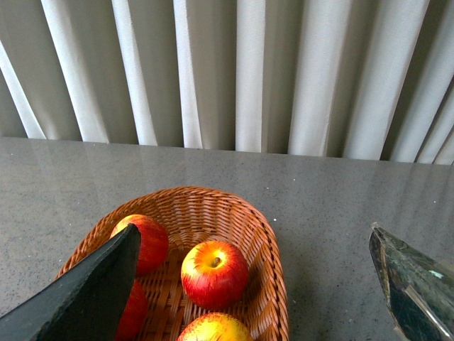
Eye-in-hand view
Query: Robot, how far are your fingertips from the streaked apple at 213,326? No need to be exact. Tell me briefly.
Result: The fingertips are 6 inches from the streaked apple at 213,326.
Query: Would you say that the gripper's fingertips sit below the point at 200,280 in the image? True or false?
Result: False.
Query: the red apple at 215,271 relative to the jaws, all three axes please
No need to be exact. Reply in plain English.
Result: Looks like 1 inch to the left, 6 inches down and 5 inches forward.
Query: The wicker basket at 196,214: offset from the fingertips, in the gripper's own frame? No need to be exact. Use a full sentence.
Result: It's 2 inches to the left, 8 inches down and 11 inches forward in the gripper's frame.
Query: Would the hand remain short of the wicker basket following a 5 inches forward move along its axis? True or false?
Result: True.
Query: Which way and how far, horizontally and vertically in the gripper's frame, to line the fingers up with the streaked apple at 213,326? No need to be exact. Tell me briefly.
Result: You'd move 1 inch to the left and 6 inches down.
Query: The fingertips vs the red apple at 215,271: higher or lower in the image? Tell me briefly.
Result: The fingertips are higher in the image.
